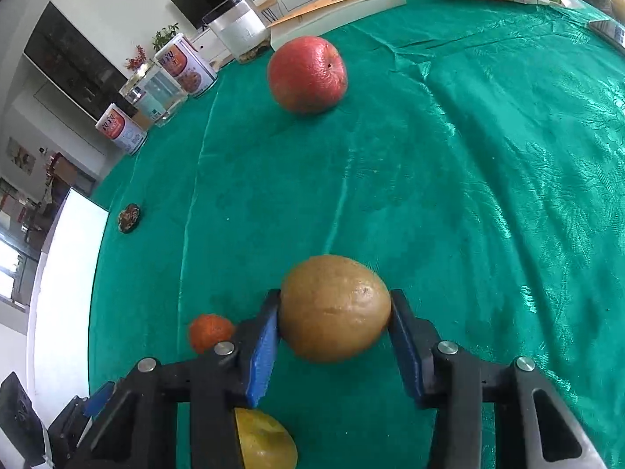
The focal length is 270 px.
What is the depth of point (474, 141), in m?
0.146
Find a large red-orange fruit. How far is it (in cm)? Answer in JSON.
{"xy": [307, 74], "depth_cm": 17.2}
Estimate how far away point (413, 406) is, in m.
0.100
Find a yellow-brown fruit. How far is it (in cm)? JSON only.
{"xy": [334, 307], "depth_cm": 9.4}
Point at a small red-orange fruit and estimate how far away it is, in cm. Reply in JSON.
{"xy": [210, 331], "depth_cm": 13.4}
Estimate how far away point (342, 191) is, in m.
0.170
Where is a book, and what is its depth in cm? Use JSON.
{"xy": [339, 6], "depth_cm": 28.2}
